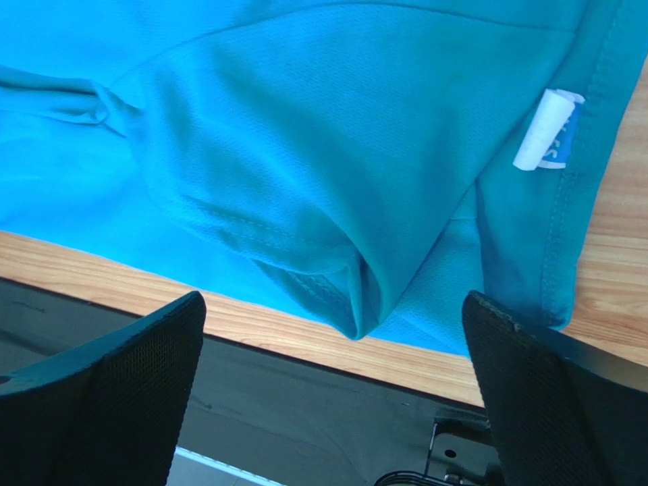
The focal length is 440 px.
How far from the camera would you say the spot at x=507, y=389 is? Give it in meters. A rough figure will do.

0.11

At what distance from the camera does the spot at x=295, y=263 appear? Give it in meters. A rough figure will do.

0.17

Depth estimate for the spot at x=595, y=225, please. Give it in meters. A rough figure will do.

0.16

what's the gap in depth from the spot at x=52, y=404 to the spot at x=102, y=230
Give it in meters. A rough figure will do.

0.18

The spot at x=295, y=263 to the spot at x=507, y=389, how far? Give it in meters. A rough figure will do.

0.09

